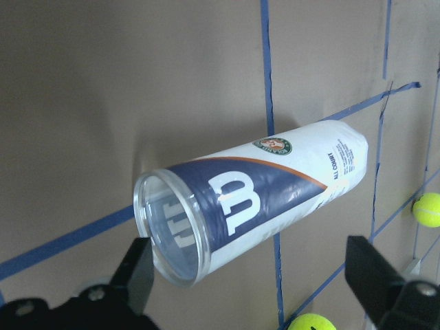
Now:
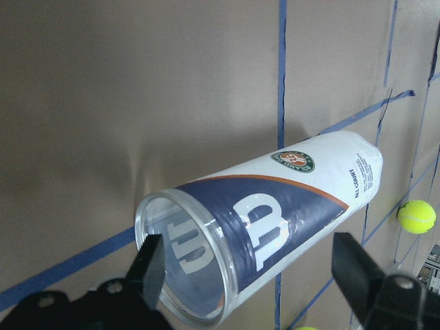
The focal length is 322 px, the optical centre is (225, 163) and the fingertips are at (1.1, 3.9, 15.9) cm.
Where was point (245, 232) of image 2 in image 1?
[218, 202]
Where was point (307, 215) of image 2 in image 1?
[280, 191]
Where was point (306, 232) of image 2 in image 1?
[280, 205]
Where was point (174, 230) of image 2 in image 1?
[170, 210]
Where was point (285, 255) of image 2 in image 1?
[259, 224]
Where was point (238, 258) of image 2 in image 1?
[210, 224]
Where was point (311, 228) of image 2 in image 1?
[285, 203]
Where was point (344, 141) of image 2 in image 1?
[327, 129]
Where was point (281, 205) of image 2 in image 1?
[254, 181]
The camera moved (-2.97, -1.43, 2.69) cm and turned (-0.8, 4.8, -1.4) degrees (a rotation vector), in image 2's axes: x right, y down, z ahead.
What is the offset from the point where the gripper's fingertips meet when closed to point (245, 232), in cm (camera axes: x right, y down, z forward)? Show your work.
In image 1: (218, 202)
Lens distortion: small
Without the rotation = (218, 202) rotated by (0.8, -4.8, 1.4) degrees = (190, 197)
Shift in x = 190 - 245 = -55 px
Pixels from centre = 190 - 225 = -35 px
Depth = (focal length * move right - pixels from centre * move ahead) / shift = (322 * (-2.97) - (-35) * 2.69) / (-55) = (-956.34 - (-94.15)) / (-55) = -862.19 / (-55) = 15.7 cm
Right of the camera = (x - centre x) * depth / focal length = (245 - 225) * 15.7 / 322 = 1.0 cm
Down from the camera = (y - centre y) * depth / focal length = (232 - 163) * 15.7 / 322 = 3.4 cm
From the fingertips = (right, down, depth) - fingertips = (1.0, 3.4, 15.7) - (1.1, 3.9, 15.9) = (-0.1, -0.5, -0.2) cm
Between the fingers? yes
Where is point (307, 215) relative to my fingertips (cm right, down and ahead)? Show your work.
In image 1: (280, 191)
Lens distortion: small
Without the rotation = (280, 191) rotated by (0.8, -4.8, 1.4) degrees = (252, 187)
Shift in x = 252 - 307 = -55 px
Pixels from centre = 252 - 225 = 27 px
Depth = (focal length * move right - pixels from centre * move ahead) / shift = (322 * (-2.97) - 27 * 2.69) / (-55) = (-956.34 - 72.63) / (-55) = -1028.97 / (-55) = 18.7 cm
Right of the camera = (x - centre x) * depth / focal length = (307 - 225) * 18.7 / 322 = 4.8 cm
Down from the camera = (y - centre y) * depth / focal length = (215 - 163) * 18.7 / 322 = 3.0 cm
From the fingertips = (right, down, depth) - fingertips = (4.8, 3.0, 18.7) - (1.1, 3.9, 15.9) = (3.7, -0.9, 2.8) cm
Between the fingers? no
